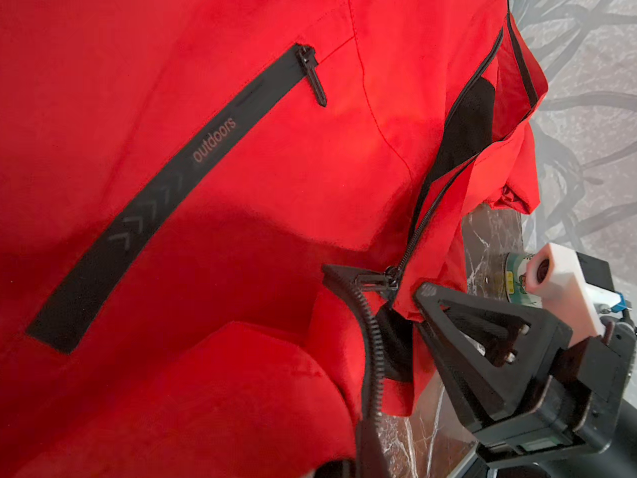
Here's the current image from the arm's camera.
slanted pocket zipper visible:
Yes
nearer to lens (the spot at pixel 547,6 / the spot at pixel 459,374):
The spot at pixel 459,374
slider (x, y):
389,278
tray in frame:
No
